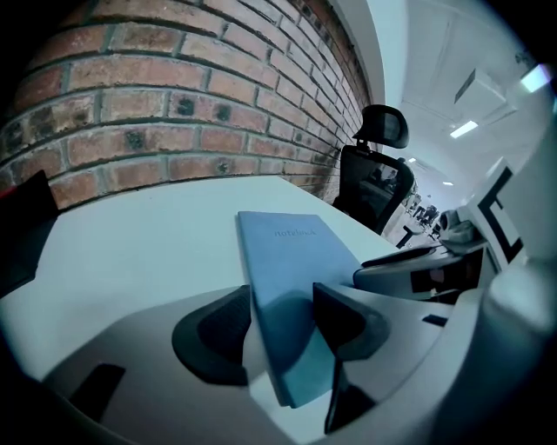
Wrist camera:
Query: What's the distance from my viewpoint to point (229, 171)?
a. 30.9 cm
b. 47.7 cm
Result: a.
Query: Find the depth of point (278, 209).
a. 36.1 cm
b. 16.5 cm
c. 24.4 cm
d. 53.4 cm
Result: c.
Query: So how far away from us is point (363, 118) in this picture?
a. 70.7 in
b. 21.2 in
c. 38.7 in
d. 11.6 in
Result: b.
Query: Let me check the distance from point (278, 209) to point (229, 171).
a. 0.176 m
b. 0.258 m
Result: a.
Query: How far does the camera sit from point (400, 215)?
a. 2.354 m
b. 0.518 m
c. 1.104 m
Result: c.
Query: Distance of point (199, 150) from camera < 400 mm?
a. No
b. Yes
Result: b.
